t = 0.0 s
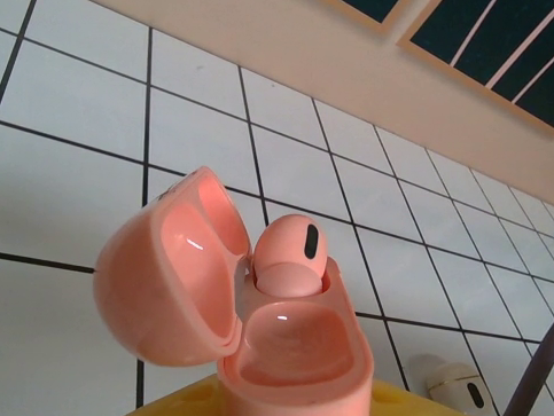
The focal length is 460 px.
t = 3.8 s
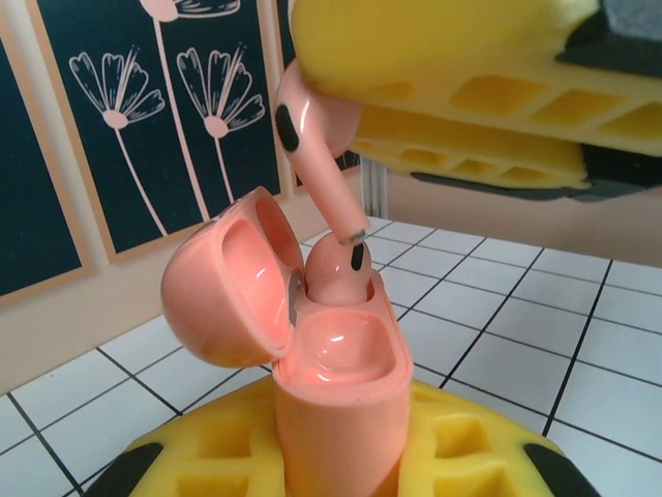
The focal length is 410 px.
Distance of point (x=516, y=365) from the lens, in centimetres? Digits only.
44.3

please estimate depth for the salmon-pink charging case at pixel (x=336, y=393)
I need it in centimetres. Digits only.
5.5

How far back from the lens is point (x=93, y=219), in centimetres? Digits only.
50.6

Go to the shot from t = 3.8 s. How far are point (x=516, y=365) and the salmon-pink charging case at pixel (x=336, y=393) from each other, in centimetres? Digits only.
45.0

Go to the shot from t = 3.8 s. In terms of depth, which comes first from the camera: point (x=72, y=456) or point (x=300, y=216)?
point (x=72, y=456)

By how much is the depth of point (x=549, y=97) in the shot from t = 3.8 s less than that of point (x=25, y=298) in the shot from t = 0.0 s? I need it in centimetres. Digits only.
17.4

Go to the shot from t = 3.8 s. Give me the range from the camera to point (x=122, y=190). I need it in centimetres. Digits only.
52.7

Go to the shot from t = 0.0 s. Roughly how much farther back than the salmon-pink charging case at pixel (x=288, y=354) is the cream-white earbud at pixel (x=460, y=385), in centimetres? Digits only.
26.1

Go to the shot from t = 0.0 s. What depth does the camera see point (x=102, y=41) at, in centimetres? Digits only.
40.6

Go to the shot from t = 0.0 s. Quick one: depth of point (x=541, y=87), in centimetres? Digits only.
60.7

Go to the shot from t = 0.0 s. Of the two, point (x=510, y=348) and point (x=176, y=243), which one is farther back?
point (x=510, y=348)

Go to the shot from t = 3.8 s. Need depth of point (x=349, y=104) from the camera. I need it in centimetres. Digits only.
6.6

